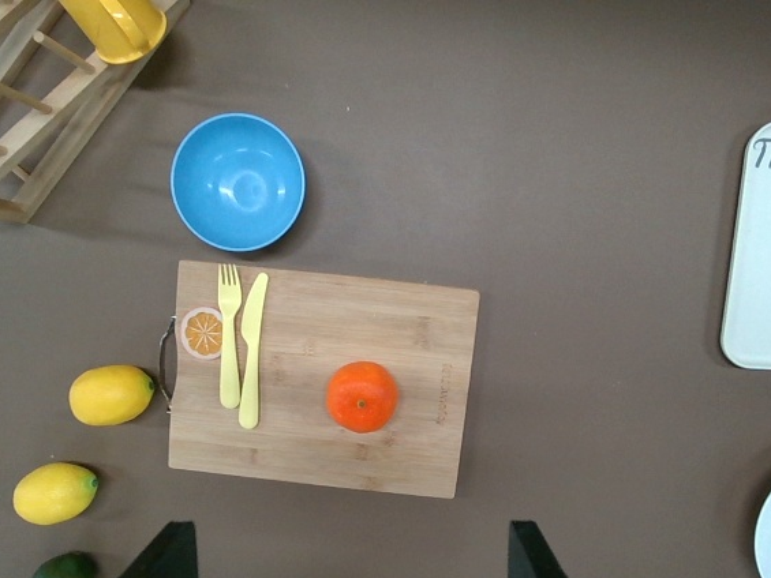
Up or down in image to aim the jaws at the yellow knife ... up
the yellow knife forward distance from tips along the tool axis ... 41.4 centimetres
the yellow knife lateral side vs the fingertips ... left
